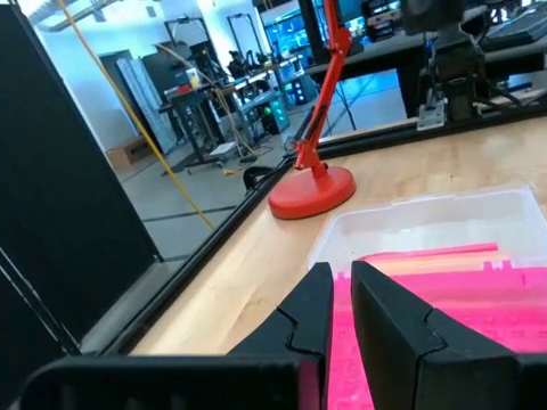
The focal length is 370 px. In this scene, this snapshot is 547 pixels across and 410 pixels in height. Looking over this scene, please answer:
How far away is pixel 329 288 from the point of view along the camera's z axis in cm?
8.5

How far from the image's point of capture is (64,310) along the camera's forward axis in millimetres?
2190

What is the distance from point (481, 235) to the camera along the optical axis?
381 mm

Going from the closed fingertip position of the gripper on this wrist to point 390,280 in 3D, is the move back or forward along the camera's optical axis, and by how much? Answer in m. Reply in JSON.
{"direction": "back", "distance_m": 0.020}

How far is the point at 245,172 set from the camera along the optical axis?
2.708 feet

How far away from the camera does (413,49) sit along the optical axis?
3.428 ft

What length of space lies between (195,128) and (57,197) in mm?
2660

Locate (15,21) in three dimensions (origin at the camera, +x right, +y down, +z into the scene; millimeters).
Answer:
(-1514, -1085, 2301)

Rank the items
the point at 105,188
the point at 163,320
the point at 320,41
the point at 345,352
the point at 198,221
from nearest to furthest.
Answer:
the point at 345,352, the point at 163,320, the point at 320,41, the point at 105,188, the point at 198,221

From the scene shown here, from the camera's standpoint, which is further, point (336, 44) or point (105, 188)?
point (105, 188)

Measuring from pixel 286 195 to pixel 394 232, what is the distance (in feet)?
0.72

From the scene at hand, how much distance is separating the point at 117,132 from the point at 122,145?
0.576 ft

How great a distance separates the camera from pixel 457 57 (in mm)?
612

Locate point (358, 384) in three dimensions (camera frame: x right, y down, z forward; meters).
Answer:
(0.064, 0.134, 0.269)

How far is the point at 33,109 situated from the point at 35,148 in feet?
0.78

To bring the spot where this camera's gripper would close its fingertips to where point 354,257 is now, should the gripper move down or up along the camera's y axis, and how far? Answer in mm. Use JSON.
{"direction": "down", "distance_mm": 42}

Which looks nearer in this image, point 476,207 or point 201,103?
point 476,207

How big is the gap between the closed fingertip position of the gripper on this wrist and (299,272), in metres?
0.34

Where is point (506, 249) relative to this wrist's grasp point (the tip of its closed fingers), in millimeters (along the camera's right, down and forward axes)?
(211, 24, 236)

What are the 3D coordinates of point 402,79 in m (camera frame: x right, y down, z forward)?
(0.400, -0.389, 1.111)

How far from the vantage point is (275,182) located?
0.76m

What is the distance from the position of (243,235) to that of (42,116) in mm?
2254

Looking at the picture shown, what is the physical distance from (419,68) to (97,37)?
4947 millimetres

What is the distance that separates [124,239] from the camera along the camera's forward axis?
2.71 m

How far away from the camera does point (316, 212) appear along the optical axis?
1.858 feet

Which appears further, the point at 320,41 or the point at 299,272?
the point at 320,41

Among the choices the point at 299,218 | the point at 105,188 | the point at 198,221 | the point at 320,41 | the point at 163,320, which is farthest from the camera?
the point at 198,221
